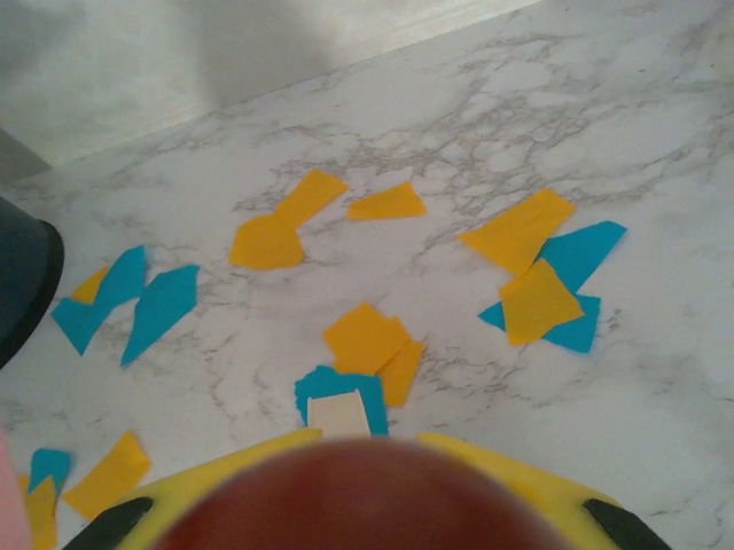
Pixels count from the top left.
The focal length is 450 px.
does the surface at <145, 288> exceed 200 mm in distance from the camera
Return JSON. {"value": true}
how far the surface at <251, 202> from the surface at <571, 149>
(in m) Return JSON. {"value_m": 0.281}
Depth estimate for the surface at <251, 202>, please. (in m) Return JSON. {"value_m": 0.430}
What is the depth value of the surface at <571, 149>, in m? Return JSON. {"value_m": 0.344}
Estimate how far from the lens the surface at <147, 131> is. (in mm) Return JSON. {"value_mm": 553}
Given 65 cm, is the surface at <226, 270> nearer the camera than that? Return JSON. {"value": true}
